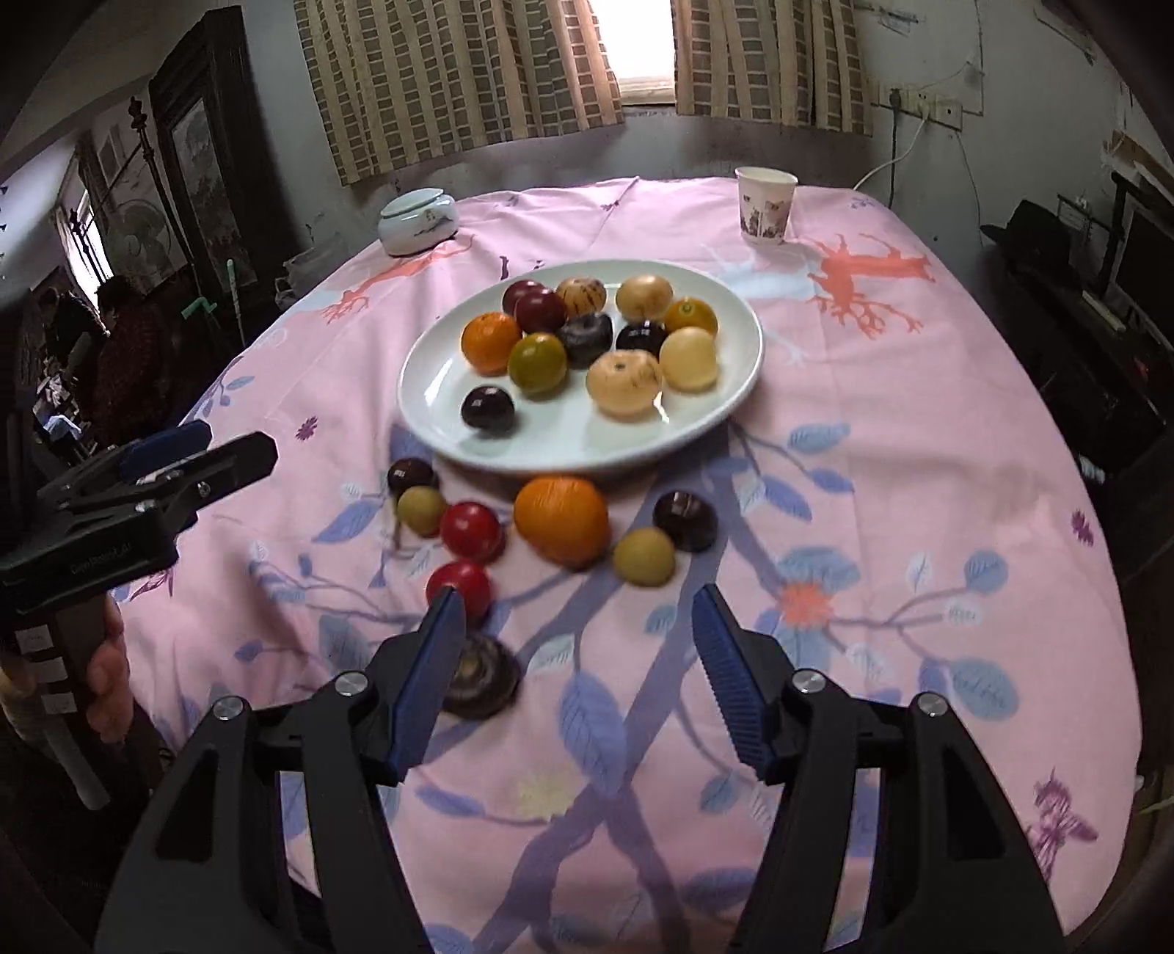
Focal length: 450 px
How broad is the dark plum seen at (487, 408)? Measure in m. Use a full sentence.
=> The span of the dark plum seen at (487, 408) from edge to edge is 0.034 m.
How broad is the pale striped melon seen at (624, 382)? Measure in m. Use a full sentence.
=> The span of the pale striped melon seen at (624, 382) from edge to edge is 0.045 m.
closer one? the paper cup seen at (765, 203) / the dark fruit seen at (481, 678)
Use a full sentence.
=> For the paper cup seen at (765, 203) versus the dark fruit seen at (481, 678), closer to the camera is the dark fruit.
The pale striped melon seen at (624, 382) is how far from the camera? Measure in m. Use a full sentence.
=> The depth at the pale striped melon seen at (624, 382) is 0.254 m.
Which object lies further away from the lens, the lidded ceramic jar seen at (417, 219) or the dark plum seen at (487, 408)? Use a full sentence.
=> In this photo, of the lidded ceramic jar seen at (417, 219) and the dark plum seen at (487, 408), the more distant one is the lidded ceramic jar.
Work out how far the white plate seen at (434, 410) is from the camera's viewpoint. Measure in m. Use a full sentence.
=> The estimated depth of the white plate seen at (434, 410) from the camera is 0.301 m.
